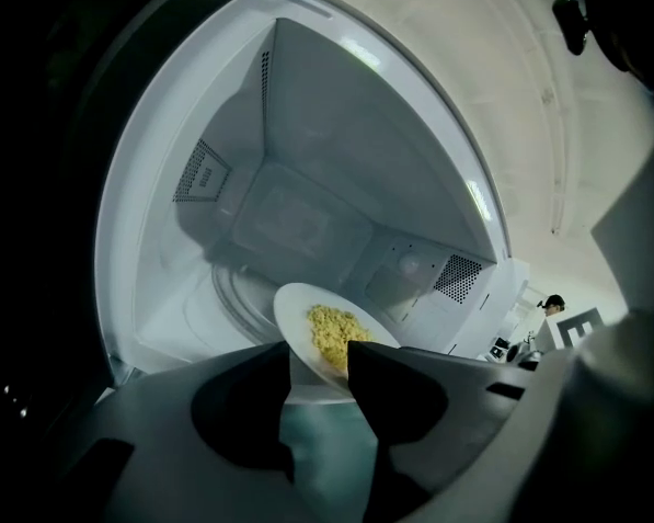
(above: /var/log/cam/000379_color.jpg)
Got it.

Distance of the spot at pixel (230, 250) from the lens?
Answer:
Looks like 24.0 centimeters.
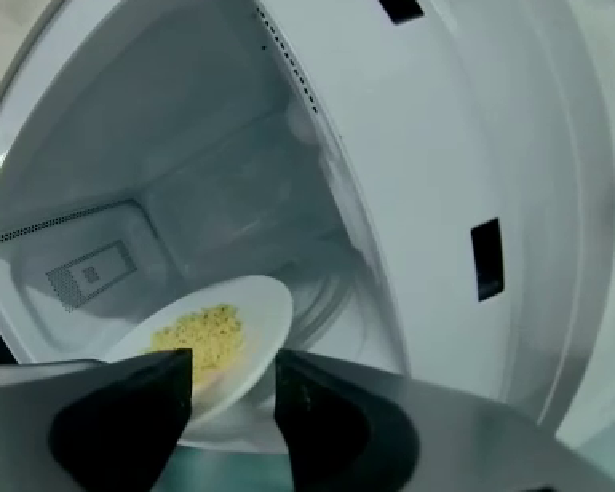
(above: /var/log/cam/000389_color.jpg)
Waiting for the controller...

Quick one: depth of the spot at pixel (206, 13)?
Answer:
The spot at pixel (206, 13) sits about 6.9 centimeters away.
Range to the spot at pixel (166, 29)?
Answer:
Close to 6.5 centimeters.
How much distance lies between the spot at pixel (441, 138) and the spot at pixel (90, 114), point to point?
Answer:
Best guess: 15.8 centimeters.
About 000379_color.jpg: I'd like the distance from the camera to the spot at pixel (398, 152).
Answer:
Around 10.6 centimeters.
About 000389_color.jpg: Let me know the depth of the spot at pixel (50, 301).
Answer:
I'd estimate 16.0 centimeters.
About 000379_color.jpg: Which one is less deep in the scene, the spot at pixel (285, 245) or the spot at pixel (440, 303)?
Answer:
The nearer one is the spot at pixel (440, 303).
